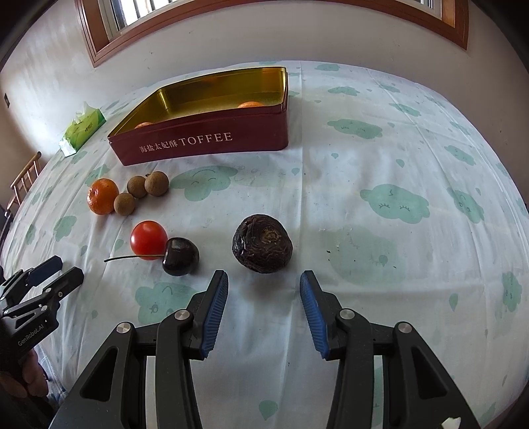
If the robot picked up the tomato near x=147, y=236, would it need to carry it left or right to reach the wrinkly dark fruit near x=261, y=246?
right

Can you confirm whether the wrinkly dark fruit near x=261, y=246 is narrower than 7 cm? (Y/N)
Y.

